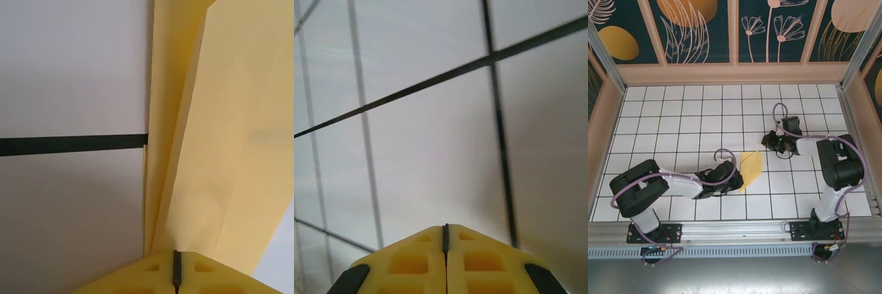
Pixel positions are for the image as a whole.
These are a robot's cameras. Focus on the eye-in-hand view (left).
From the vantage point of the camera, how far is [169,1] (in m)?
0.091

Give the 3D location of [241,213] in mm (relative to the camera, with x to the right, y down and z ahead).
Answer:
(34, 24, 109)

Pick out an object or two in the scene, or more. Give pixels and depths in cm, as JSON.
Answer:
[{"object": "paper plane", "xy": [235, 123], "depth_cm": 9.9}]

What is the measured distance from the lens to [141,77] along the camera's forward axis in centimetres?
8.9

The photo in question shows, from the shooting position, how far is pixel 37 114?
2.92 inches

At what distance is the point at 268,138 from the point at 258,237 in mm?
39

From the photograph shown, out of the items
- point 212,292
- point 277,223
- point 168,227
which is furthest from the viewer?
point 277,223

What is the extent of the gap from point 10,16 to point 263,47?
0.077m

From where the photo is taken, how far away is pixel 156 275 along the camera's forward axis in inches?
2.95

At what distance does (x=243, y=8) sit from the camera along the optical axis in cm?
9.8

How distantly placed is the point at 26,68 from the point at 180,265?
62 millimetres

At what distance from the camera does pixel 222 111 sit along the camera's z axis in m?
0.096

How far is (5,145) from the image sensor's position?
7.1 cm

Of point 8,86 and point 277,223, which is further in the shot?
point 277,223

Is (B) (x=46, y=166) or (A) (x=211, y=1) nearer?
(B) (x=46, y=166)

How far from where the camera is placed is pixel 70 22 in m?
0.078

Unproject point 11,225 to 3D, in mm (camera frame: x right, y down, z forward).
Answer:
(-31, 18, 72)
